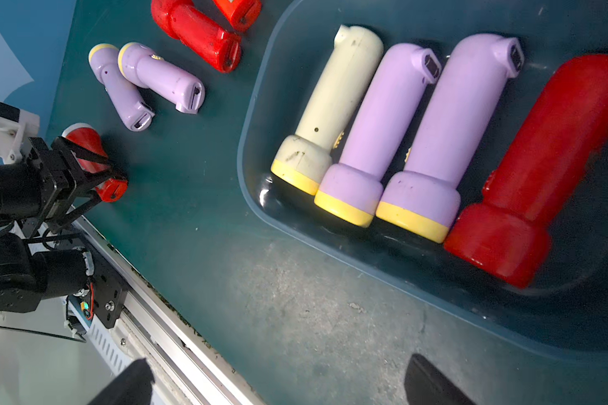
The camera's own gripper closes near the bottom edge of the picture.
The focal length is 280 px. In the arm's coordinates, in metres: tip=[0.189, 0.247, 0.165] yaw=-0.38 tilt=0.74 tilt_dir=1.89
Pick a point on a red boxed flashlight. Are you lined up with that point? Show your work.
Red boxed flashlight: at (545, 164)
Going straight down, the gripper lands at: (366, 301)
Offset right in the image ≈ 0.104 m
Offset up in the image ≈ 0.085 m
Image right, in the arm's axes = (cos(yaw), sin(yaw)) = (cos(-0.38), sin(-0.38)) = (0.929, -0.371)
Image up, in the arm's axes = (-sin(yaw), cos(yaw)) = (0.371, 0.929)
Move = offset right × image right + offset up × image up = 0.104 × (0.929, -0.371) + 0.085 × (0.371, 0.929) = (0.128, 0.040) m
Target = tip + move = (0.189, 0.247) + (0.128, 0.040) = (0.317, 0.287) m
Length of the move = √(0.128² + 0.040²) = 0.134 m
Lined up (within 0.02 m)? 0.134 ≥ 0.02, so no
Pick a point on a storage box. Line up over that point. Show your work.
Storage box: at (255, 113)
Going straight down, the gripper lands at: (366, 301)
Offset right in the image ≈ -0.068 m
Offset up in the image ≈ 0.138 m
Image right, in the arm's axes = (cos(yaw), sin(yaw)) = (cos(-0.38), sin(-0.38)) = (0.929, -0.371)
Image up, in the arm's axes = (-sin(yaw), cos(yaw)) = (0.371, 0.929)
Move = offset right × image right + offset up × image up = -0.068 × (0.929, -0.371) + 0.138 × (0.371, 0.929) = (-0.012, 0.153) m
Target = tip + move = (0.189, 0.247) + (-0.012, 0.153) = (0.177, 0.400) m
Length of the move = √((-0.012)² + 0.153²) = 0.153 m
Lined up before moving (within 0.02 m)? 0.153 ≥ 0.02, so no
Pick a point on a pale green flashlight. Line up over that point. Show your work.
Pale green flashlight: at (328, 108)
Going straight down, the gripper lands at: (366, 301)
Offset right in the image ≈ -0.018 m
Offset up in the image ≈ 0.143 m
Image right, in the arm's axes = (cos(yaw), sin(yaw)) = (cos(-0.38), sin(-0.38)) = (0.929, -0.371)
Image up, in the arm's axes = (-sin(yaw), cos(yaw)) = (0.371, 0.929)
Move = offset right × image right + offset up × image up = -0.018 × (0.929, -0.371) + 0.143 × (0.371, 0.929) = (0.036, 0.140) m
Target = tip + move = (0.189, 0.247) + (0.036, 0.140) = (0.225, 0.387) m
Length of the move = √(0.036² + 0.140²) = 0.145 m
Lined up before moving (within 0.02 m)? 0.145 ≥ 0.02, so no
